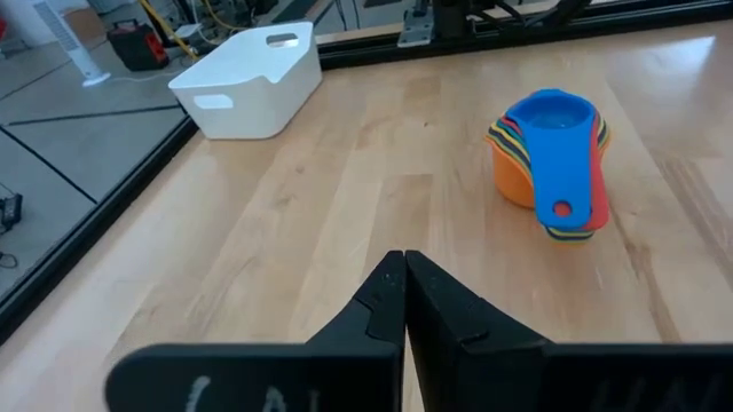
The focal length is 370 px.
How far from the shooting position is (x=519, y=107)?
0.941ft

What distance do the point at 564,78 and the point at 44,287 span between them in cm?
60.0

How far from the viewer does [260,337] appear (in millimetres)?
270

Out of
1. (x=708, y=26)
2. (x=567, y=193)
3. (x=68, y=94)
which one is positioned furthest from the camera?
(x=68, y=94)

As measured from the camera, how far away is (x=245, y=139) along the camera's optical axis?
1.605ft

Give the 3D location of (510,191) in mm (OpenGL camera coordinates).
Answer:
(114, 15, -301)

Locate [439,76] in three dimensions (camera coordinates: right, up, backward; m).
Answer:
(0.098, 0.187, -0.519)

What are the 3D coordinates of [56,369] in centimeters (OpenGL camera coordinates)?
(-24.2, -12.4, -28.5)

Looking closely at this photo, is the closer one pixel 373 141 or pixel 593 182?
pixel 593 182

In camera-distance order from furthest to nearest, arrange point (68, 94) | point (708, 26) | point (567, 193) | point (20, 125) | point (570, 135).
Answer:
point (68, 94), point (20, 125), point (708, 26), point (570, 135), point (567, 193)

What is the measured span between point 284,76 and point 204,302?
11.93 inches

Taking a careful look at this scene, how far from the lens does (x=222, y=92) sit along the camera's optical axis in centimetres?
43.9

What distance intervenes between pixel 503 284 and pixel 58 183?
2.870 meters

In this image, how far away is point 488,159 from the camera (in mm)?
364

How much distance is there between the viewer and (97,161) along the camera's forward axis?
7.783 ft

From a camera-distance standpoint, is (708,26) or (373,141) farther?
(708,26)

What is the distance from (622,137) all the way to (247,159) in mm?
404

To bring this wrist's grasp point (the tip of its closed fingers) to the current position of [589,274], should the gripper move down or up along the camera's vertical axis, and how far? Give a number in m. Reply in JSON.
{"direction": "down", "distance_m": 0.025}

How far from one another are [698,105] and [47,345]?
2.061ft

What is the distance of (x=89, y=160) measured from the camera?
240.9 centimetres

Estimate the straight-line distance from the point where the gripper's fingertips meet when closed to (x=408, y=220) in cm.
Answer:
21.8

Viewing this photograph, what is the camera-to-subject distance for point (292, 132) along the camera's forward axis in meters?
0.485

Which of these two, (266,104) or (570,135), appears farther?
(266,104)

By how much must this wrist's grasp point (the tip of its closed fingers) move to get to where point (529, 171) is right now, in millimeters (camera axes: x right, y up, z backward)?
(100, 45, -144)

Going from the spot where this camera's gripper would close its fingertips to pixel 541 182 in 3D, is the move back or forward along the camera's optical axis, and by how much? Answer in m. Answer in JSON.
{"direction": "forward", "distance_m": 0.127}

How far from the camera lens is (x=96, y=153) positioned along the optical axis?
2462mm

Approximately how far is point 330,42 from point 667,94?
1.626 ft
